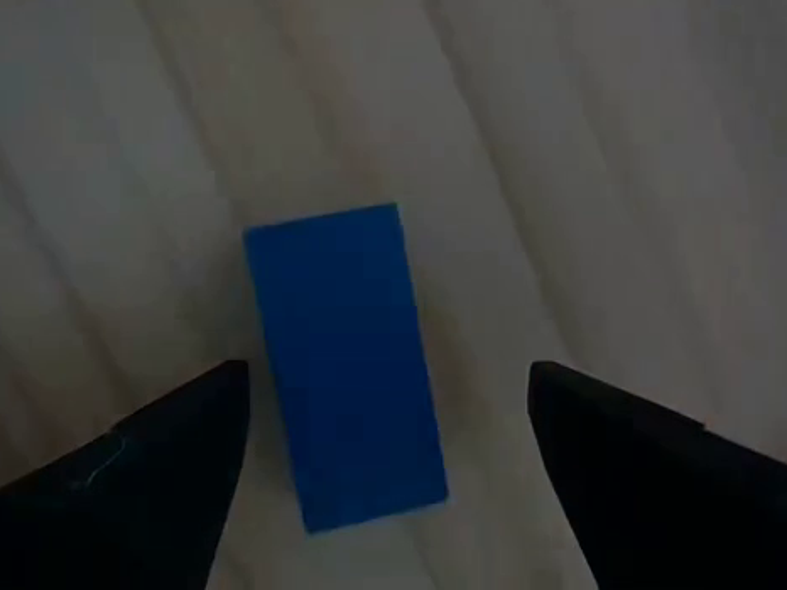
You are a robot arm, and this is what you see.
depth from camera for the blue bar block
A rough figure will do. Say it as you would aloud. Ten centimetres.
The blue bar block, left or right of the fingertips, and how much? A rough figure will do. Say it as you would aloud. Left one centimetre.
